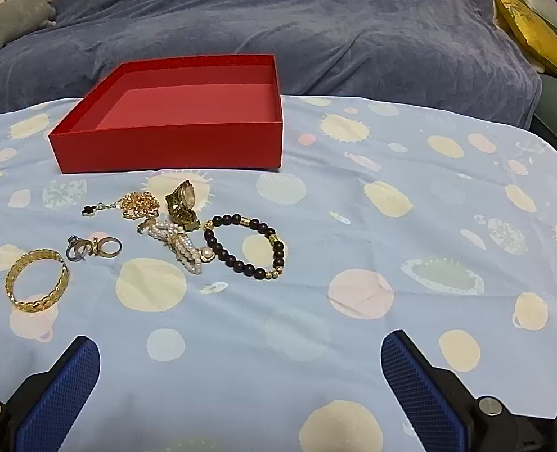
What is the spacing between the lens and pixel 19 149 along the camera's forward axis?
35.6 cm

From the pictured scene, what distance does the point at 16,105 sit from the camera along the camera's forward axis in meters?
0.81

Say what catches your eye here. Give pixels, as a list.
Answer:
- bead bracelet (246, 245)

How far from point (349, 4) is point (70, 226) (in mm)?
1173

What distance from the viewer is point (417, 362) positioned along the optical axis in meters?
0.09

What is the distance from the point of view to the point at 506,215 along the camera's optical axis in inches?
12.62

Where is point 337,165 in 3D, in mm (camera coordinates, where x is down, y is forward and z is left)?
(-62, 349, -61)

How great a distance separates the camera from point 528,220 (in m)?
0.32

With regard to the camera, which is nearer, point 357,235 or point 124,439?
point 124,439

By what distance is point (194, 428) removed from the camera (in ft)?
0.53

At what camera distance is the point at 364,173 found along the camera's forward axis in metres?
0.34

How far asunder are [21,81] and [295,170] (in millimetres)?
980

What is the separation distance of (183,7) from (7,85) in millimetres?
650

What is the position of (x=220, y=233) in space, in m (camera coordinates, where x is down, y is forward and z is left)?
(0.006, 0.275, 0.046)

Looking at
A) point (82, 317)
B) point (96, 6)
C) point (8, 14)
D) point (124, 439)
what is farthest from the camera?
point (96, 6)

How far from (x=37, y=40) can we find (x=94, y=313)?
1145 mm

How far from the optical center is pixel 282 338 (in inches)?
8.24

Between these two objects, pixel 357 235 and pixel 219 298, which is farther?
pixel 357 235
